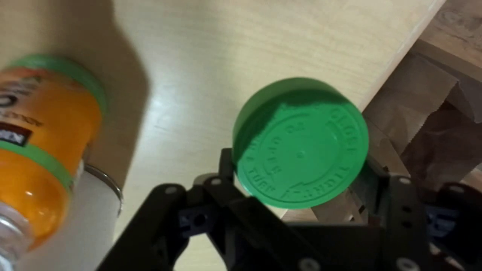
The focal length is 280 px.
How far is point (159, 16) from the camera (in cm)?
25.6
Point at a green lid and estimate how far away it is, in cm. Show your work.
Location: (301, 150)
Endpoints: (232, 143), (368, 143)
Apparent span = 368 - 232 = 136 px
Real span ~ 6.8 cm
Depth = focal length * real span / apparent span = 280 * 6.8 / 136 = 14.0 cm
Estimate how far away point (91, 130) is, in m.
0.23
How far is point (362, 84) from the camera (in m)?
0.35
